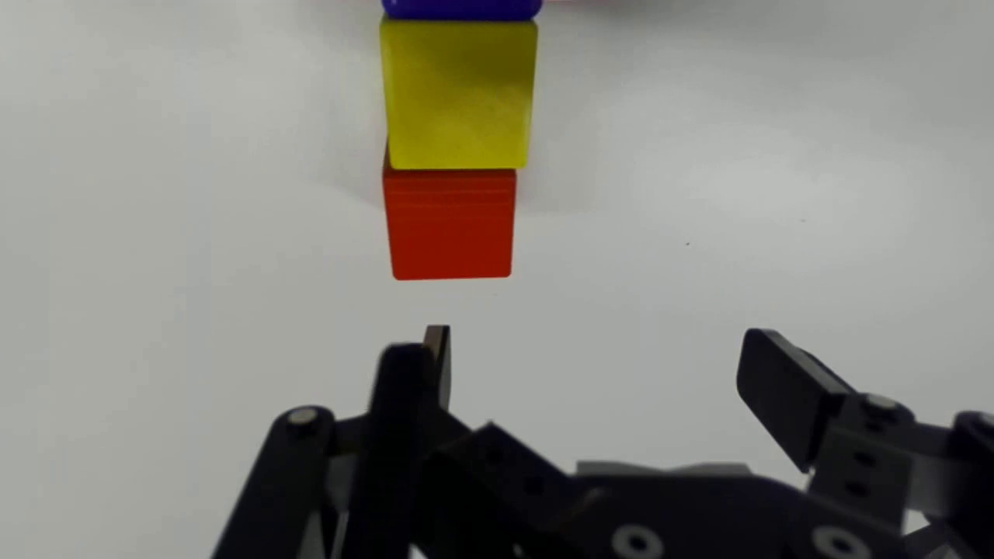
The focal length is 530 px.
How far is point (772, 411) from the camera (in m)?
0.143
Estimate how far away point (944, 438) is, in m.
0.110
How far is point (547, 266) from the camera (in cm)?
28.7
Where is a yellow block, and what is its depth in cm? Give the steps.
Pixel: (457, 63)
Edge pixels: (384, 93), (532, 93)
Apparent span = 532 - 384 = 148 px
Real span ≈ 4.9 cm
Depth = focal length × real span / apparent span = 530 × 4.9 / 148 = 17.5 cm
